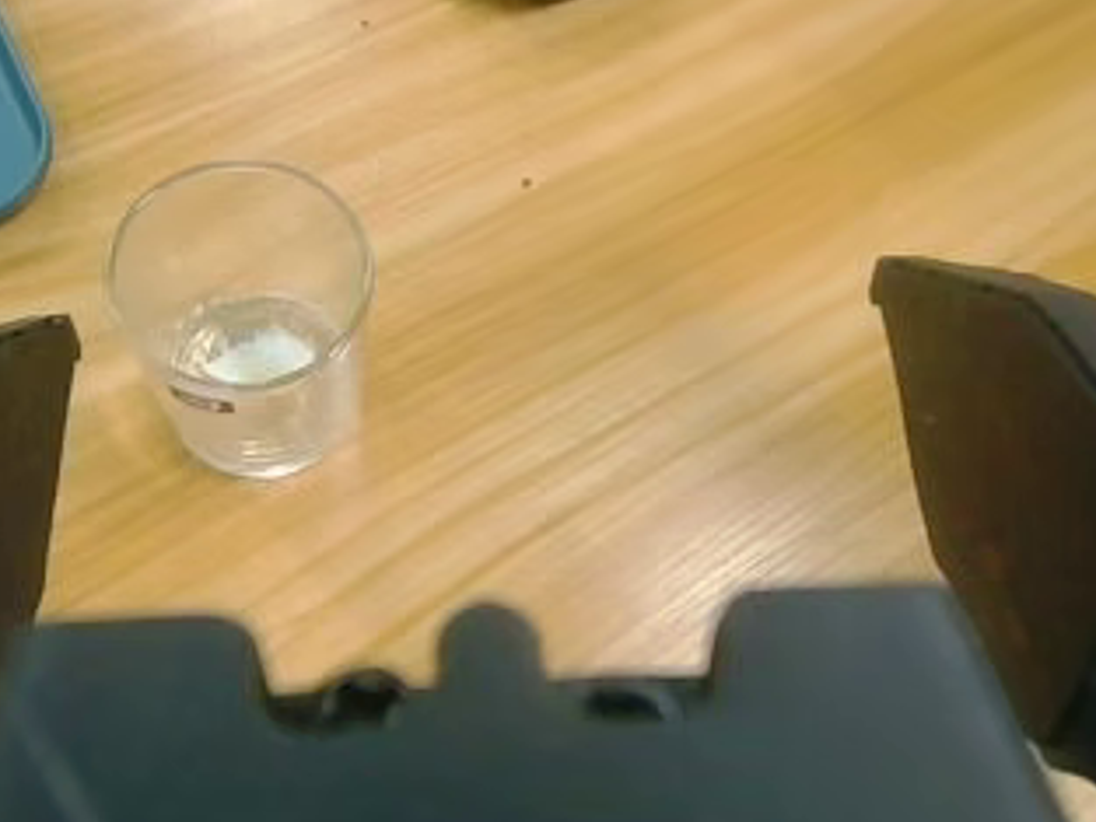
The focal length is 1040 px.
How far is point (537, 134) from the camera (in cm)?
40.9
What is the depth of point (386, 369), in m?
0.364
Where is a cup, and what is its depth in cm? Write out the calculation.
Location: (236, 260)
Endpoints: (189, 172), (328, 450)
Apparent size = sqrt((328 - 189)^2 + (450 - 172)^2) = 311 px
Actual size ≈ 9.8 cm
Depth = focal length * actual size / apparent size = 1040 * 9.8 / 311 = 32.8 cm
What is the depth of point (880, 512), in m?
0.360
